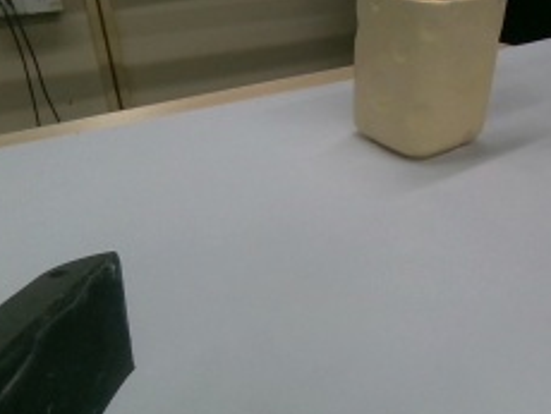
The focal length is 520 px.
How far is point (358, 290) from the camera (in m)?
0.257
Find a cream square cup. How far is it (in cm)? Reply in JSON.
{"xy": [427, 63], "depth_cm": 33.4}
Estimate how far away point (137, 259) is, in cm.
27.8
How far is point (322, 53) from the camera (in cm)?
179.6
